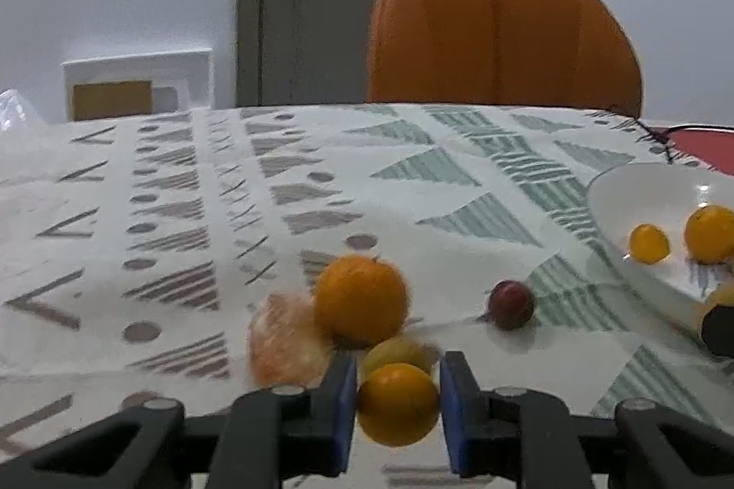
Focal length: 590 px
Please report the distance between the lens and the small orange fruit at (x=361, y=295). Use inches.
approximately 9.8 in
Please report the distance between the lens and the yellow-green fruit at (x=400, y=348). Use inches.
approximately 9.0 in
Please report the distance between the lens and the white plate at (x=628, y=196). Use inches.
approximately 14.4 in
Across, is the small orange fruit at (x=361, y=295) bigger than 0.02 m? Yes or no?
yes
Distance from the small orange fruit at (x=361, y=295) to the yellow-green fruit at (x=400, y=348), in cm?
approximately 3.2 cm
